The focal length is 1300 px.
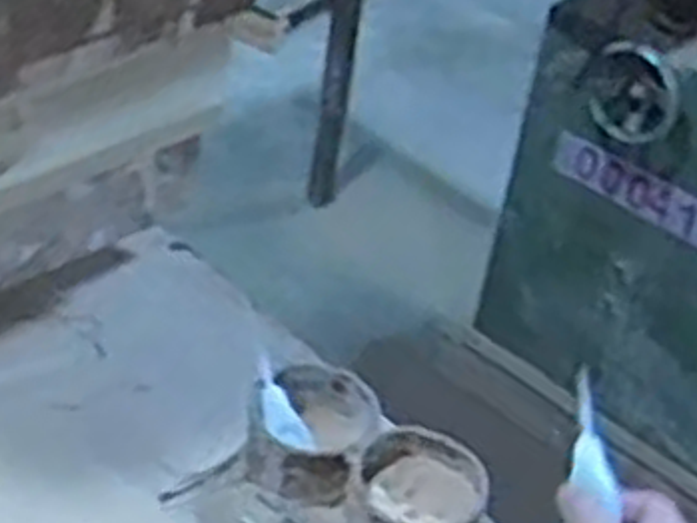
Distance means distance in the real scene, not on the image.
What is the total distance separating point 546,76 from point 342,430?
1036 millimetres

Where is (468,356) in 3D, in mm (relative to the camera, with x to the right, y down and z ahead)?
(197, 156, 2163)

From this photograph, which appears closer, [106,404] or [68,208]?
[106,404]

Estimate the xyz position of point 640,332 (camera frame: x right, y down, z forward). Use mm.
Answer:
(426, 104, 1934)

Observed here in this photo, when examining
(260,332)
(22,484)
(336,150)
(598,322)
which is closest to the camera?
(22,484)

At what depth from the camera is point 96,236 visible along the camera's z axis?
101.4 centimetres

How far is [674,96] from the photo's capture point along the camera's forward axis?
5.602 ft

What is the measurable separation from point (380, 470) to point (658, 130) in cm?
106.9

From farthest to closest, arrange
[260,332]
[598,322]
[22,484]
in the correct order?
1. [598,322]
2. [260,332]
3. [22,484]

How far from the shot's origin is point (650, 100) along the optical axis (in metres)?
1.729

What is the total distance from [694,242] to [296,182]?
0.956m

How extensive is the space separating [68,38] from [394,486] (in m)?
0.355

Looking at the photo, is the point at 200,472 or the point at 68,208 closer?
the point at 200,472

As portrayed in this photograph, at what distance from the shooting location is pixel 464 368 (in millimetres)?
2172

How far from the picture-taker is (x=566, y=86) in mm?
1797

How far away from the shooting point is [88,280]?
3.249 feet

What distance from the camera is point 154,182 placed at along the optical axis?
1.026 m

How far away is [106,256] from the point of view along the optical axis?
3.363 feet

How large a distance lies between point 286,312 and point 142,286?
4.626 ft

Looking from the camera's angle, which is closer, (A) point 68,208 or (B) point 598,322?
(A) point 68,208

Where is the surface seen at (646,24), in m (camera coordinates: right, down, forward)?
(0.416, -0.332, 1.851)

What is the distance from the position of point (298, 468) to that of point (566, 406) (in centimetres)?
136.7

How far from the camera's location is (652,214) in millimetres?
1822
